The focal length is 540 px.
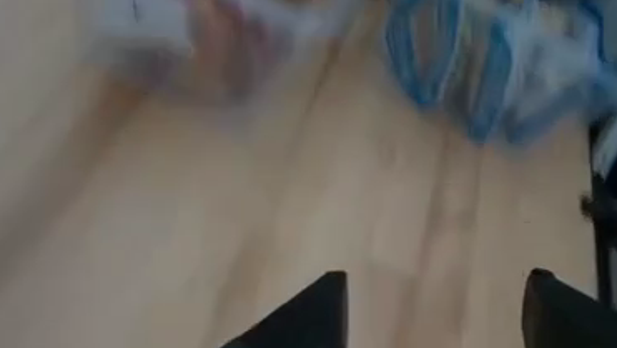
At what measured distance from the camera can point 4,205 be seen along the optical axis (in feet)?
1.19

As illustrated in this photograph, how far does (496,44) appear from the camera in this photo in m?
0.46

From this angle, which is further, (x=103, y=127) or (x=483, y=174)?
(x=483, y=174)

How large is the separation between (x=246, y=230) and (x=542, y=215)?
31.6 cm

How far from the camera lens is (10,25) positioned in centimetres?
43.8

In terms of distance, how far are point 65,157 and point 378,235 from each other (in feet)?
0.77

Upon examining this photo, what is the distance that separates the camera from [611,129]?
622 millimetres

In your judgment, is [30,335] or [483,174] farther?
[483,174]

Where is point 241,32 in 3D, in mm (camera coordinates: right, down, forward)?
(-40, -89, 360)

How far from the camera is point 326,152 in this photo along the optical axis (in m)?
0.48

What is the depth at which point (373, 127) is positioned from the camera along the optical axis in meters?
0.51

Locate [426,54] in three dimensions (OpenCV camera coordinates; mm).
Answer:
(113, -113, 507)

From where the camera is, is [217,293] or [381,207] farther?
[381,207]

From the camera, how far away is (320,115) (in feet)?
1.63

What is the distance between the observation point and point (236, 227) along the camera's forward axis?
40.7 cm

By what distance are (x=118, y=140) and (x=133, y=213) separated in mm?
60

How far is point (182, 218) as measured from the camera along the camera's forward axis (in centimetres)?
39.6

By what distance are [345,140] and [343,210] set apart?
2.92 inches

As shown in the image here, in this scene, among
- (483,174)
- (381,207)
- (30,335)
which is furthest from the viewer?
(483,174)

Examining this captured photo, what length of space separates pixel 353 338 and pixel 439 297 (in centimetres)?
9.1

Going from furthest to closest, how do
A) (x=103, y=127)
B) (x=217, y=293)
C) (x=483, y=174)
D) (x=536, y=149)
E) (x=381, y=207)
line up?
(x=536, y=149) → (x=483, y=174) → (x=381, y=207) → (x=103, y=127) → (x=217, y=293)

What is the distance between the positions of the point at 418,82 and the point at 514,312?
24.1 centimetres

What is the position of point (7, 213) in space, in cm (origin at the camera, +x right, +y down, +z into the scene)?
(-18.2, 2.5, 36.0)
